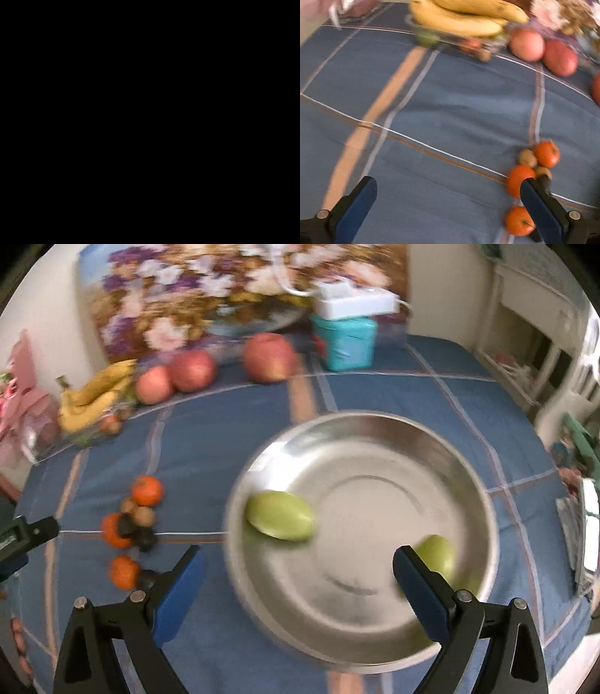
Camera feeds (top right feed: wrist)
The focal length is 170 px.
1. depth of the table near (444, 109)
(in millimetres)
Around 242 millimetres.
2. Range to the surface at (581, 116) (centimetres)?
Around 24.7 centimetres.
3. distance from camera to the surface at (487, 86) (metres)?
Around 0.267 metres.
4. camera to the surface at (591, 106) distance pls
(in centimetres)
Around 26.4 centimetres.
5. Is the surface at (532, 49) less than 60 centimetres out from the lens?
Yep.
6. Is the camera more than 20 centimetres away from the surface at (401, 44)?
Yep.
